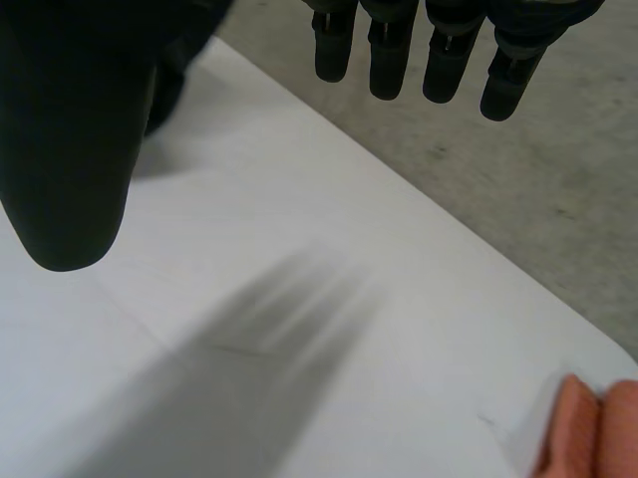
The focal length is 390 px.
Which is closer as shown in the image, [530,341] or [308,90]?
[530,341]

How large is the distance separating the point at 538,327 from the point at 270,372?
0.415 m

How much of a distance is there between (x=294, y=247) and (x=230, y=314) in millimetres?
109

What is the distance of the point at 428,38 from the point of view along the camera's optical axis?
599 mm

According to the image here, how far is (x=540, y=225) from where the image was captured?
620 mm

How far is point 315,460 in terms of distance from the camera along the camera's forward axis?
227mm

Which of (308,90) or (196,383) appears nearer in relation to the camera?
(196,383)

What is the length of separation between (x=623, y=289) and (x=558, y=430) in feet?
1.261

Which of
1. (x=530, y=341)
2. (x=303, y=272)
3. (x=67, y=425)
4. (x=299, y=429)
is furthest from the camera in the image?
(x=530, y=341)

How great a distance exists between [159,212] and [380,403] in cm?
22.1

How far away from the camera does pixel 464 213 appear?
2.187ft

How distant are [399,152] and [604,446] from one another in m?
0.485

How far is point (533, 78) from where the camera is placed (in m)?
0.555

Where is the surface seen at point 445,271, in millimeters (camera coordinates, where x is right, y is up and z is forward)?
(161, -44, 489)

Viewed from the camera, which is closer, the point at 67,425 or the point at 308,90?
the point at 67,425

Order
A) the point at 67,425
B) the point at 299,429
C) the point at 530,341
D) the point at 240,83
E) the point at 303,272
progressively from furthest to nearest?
the point at 240,83
the point at 530,341
the point at 303,272
the point at 299,429
the point at 67,425

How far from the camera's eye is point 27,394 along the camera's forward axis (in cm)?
18.2

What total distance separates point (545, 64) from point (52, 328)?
0.639 metres

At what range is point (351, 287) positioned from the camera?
36.5cm

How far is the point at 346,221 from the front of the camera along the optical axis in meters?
0.447

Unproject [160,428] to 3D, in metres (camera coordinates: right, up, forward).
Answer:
(-0.079, -0.099, 0.199)

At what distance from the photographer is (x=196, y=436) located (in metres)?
0.205

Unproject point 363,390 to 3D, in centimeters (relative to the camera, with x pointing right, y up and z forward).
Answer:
(3.5, -11.2, 28.3)
